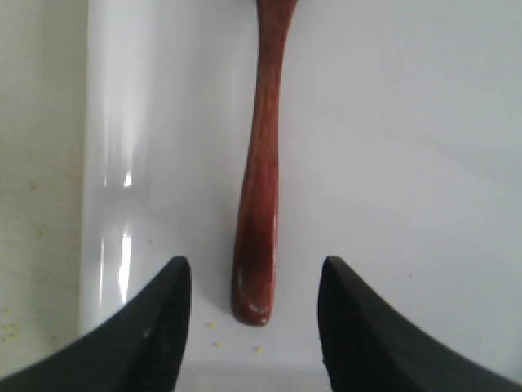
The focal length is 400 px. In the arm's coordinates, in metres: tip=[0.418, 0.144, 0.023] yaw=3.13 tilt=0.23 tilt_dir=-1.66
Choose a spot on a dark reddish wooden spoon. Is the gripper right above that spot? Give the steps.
Dark reddish wooden spoon: pixel (256, 234)
Where the gripper would land: (255, 255)
Offset right in the image ≈ 0.000 m
Offset up in the image ≈ 0.008 m
Image right, in the arm's axes = (cos(yaw), sin(yaw)) = (cos(3.13), sin(3.13)) = (-1.000, 0.012)
Image up, in the arm's axes = (-sin(yaw), cos(yaw)) = (-0.012, -1.000)
Move = offset right * image right + offset up * image up = 0.000 * (-1.000, 0.012) + 0.008 * (-0.012, -1.000) = (0.000, -0.008) m
New position = tip + move = (0.418, 0.144) + (0.000, -0.008) = (0.418, 0.136) m
Distance to move = sqrt(0.000^2 + (-0.008)^2) = 0.008 m
Lined up (within 0.02 m)? 0.008 < 0.02, so yes
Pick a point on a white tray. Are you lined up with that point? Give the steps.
White tray: pixel (401, 118)
Where the gripper would land: (255, 255)
Offset right in the image ≈ 0.052 m
Offset up in the image ≈ 0.051 m
Image right, in the arm's axes = (cos(yaw), sin(yaw)) = (cos(3.13), sin(3.13)) = (-1.000, 0.012)
Image up, in the arm's axes = (-sin(yaw), cos(yaw)) = (-0.012, -1.000)
Move = offset right * image right + offset up * image up = 0.052 * (-1.000, 0.012) + 0.051 * (-0.012, -1.000) = (-0.053, -0.050) m
New position = tip + move = (0.418, 0.144) + (-0.053, -0.050) = (0.365, 0.094) m
Distance to move = sqrt((-0.053)^2 + (-0.050)^2) = 0.073 m
Lined up (within 0.02 m)? 0.073 >= 0.02, so no
